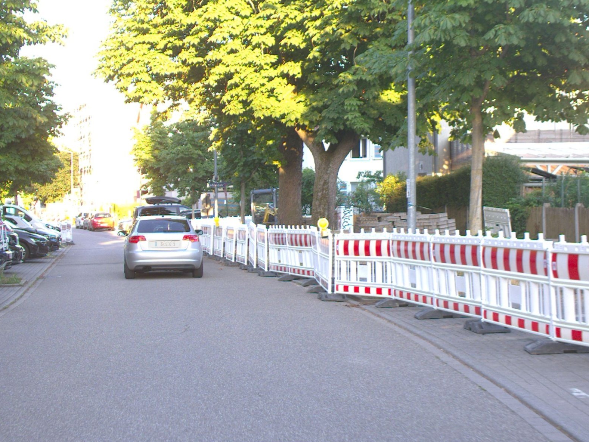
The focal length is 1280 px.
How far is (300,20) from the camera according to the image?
34.9 meters

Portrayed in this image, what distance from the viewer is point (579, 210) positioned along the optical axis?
30.7 m

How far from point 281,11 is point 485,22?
49.1 feet

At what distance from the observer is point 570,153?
42878mm

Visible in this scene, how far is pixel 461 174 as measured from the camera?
1601 inches

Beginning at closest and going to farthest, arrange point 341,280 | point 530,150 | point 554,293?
point 554,293 → point 341,280 → point 530,150

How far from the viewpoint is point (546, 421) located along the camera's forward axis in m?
9.08

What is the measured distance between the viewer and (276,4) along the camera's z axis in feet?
114

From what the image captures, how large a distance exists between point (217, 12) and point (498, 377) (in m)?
25.0

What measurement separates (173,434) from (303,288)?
606 inches

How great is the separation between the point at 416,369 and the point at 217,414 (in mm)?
3144

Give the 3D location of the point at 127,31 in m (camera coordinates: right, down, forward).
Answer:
(-5.33, -6.04, 40.87)

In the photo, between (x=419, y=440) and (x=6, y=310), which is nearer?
(x=419, y=440)

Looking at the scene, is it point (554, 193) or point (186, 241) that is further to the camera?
point (554, 193)

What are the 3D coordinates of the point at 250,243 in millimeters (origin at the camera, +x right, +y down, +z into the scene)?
(-1223, 606, 35672)

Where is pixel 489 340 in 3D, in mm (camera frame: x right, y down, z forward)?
(2093, 1274, 13795)

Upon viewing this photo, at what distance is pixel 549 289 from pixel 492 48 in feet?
27.0

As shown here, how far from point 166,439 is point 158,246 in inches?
780

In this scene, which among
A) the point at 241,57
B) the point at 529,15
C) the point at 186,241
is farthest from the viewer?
the point at 241,57

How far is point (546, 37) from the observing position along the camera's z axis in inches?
778

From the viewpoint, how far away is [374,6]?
3115cm

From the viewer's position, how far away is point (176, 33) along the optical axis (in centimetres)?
3689

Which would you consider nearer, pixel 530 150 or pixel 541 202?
pixel 541 202
